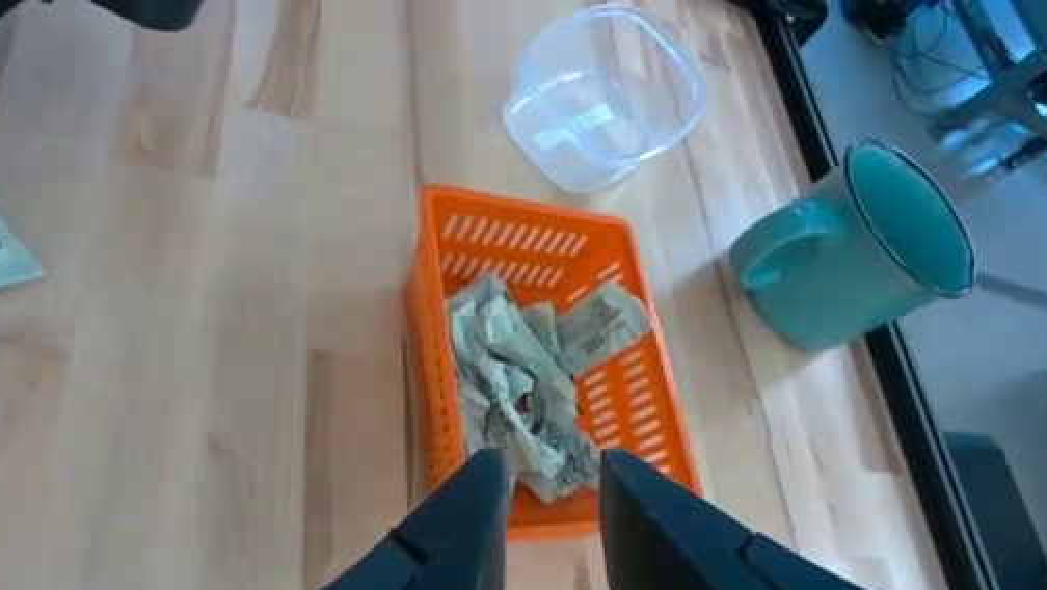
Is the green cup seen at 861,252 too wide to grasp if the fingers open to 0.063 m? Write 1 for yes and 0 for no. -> 1
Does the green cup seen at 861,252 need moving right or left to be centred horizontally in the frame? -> Left.
